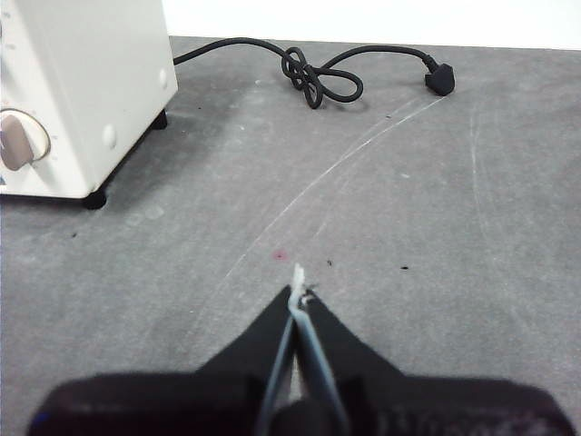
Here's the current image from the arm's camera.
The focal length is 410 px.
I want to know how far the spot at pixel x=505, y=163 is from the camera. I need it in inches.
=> 15.6
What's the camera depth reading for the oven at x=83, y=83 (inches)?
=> 10.9
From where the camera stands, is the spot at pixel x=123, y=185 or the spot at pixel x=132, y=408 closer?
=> spot at pixel x=132, y=408
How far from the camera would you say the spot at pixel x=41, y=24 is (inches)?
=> 9.2
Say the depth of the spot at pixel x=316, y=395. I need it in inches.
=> 3.6
